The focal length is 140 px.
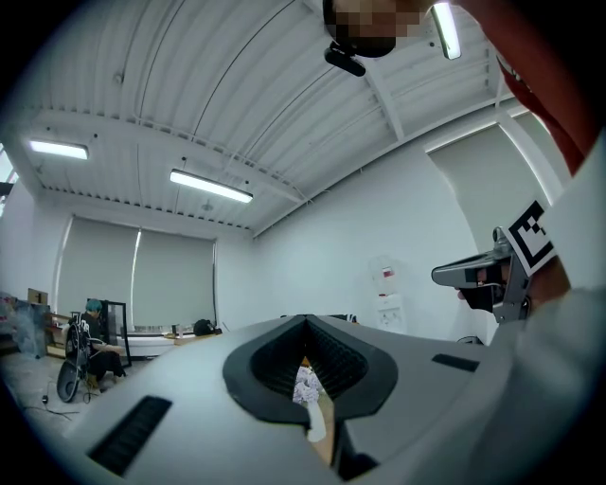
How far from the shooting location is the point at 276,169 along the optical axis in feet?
6.908

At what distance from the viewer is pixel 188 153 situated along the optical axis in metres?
1.260

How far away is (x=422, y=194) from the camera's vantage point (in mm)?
1418

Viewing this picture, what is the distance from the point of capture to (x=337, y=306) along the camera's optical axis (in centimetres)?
207.6

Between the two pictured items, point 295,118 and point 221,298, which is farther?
point 221,298

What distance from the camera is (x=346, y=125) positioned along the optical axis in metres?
1.548

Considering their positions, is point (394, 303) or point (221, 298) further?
point (221, 298)

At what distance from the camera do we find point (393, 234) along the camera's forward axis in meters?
1.654

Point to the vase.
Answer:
(316, 422)

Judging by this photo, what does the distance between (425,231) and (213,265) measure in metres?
3.991

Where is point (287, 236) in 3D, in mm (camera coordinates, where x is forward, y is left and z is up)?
(3017, 310, 148)

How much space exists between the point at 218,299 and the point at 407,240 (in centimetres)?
368.8

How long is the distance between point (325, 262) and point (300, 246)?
2.076 ft

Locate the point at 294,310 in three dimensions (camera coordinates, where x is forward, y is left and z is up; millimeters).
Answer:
(2666, 138, -1321)

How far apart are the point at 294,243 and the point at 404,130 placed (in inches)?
102.39

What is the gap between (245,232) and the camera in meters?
3.707

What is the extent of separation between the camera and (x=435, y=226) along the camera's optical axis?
1316 millimetres
